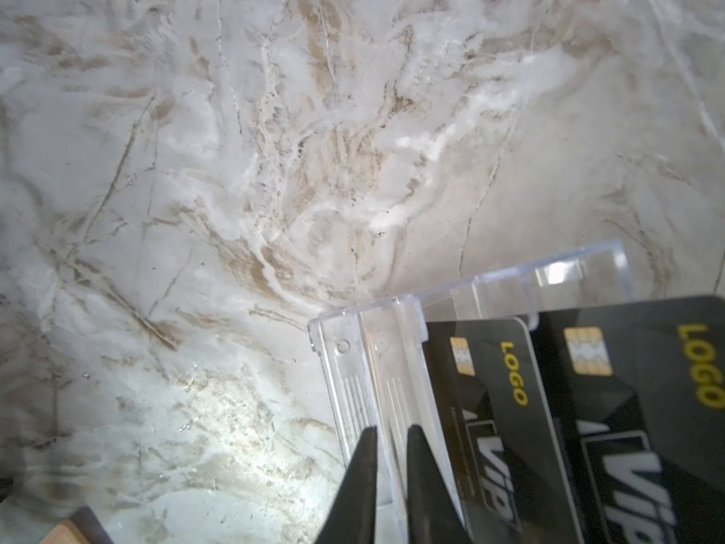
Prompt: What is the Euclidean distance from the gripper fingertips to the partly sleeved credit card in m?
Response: 0.058

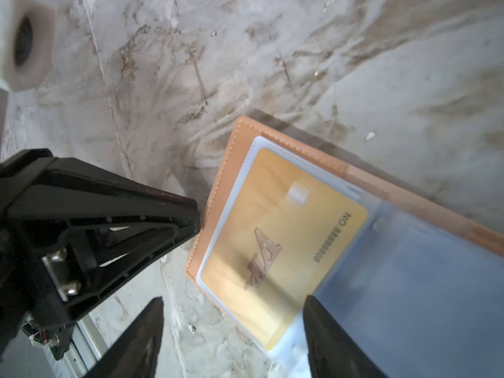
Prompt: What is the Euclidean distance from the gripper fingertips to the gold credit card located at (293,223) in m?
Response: 0.044

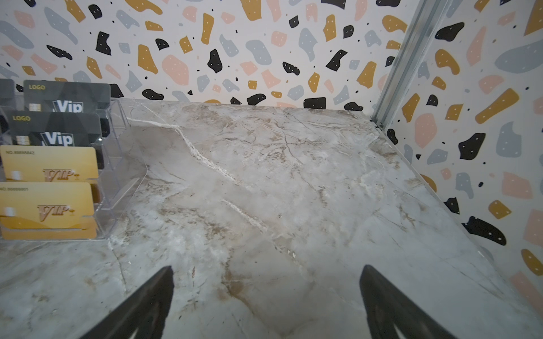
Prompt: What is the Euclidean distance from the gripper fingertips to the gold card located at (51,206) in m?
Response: 0.222

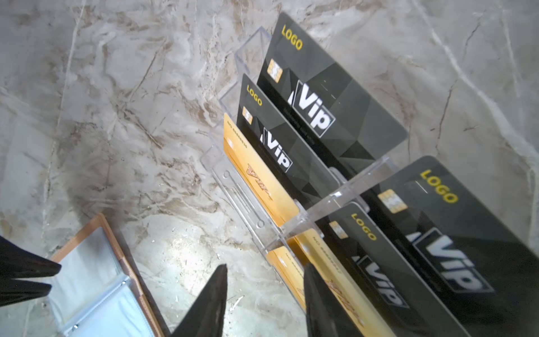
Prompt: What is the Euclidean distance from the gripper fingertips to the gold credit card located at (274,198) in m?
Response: 0.055

